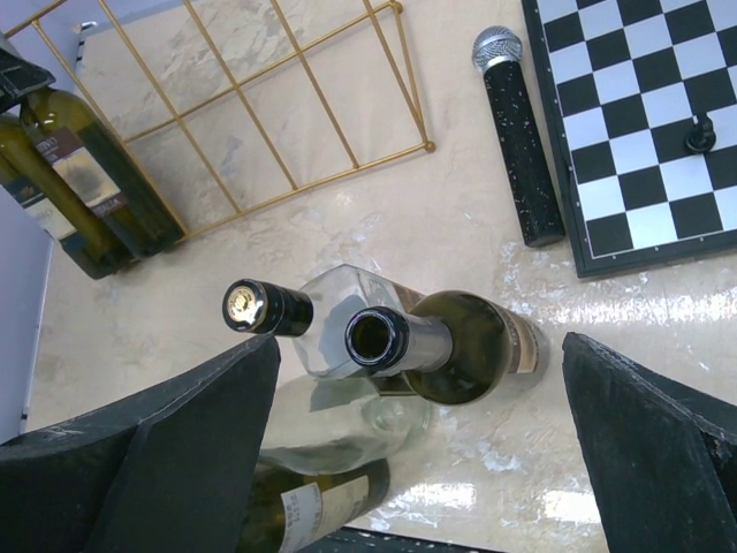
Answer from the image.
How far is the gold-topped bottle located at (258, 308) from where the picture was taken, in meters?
0.269 m.
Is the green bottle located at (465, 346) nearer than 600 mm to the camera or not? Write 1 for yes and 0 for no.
1
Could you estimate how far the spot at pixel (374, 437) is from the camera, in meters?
0.406 m.
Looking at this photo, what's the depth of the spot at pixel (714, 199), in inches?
15.4 in.
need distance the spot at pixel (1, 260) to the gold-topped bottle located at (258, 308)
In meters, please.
0.762 m.
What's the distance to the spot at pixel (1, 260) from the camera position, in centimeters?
83.4 cm.
